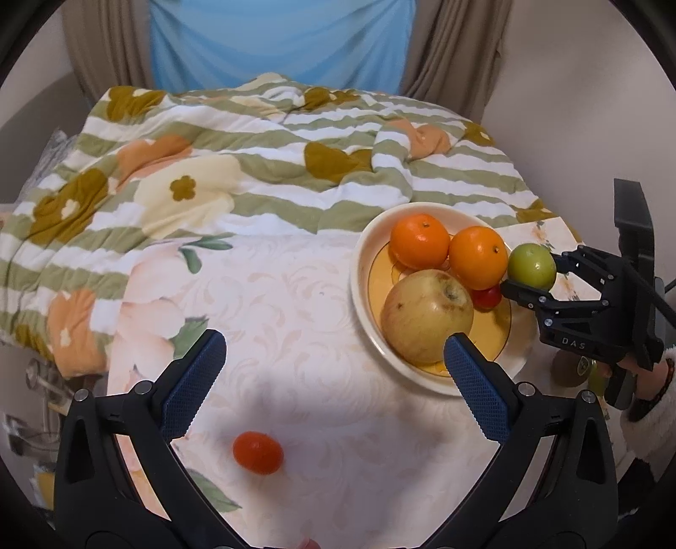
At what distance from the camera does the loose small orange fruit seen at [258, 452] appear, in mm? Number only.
130
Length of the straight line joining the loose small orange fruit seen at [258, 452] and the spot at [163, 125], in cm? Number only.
79
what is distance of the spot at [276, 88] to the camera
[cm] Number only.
84
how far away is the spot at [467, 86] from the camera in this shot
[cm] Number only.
103
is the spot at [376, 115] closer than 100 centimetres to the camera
yes
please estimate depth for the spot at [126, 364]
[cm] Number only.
17
